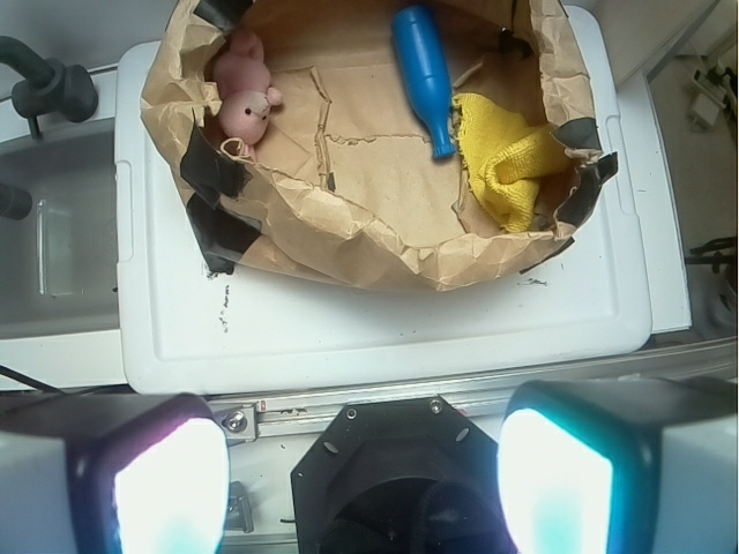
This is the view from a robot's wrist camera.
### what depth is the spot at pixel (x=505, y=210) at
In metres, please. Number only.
0.262

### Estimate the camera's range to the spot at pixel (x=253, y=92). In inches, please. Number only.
10.5

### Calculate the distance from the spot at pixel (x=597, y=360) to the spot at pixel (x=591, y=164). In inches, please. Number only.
6.6

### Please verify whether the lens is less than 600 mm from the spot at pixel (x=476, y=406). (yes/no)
Yes.

